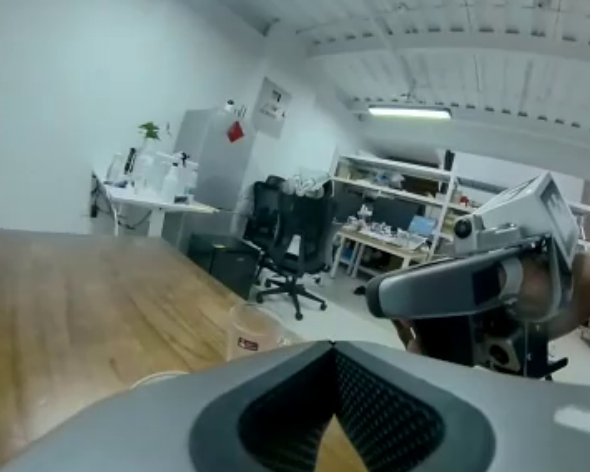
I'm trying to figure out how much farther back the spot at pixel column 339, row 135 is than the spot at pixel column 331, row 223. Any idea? 1.94 m
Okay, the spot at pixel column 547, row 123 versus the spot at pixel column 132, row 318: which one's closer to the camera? The spot at pixel column 132, row 318
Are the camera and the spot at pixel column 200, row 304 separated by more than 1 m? No
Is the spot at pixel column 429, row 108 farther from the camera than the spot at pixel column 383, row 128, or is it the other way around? The spot at pixel column 383, row 128
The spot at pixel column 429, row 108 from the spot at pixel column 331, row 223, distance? 2.30 m
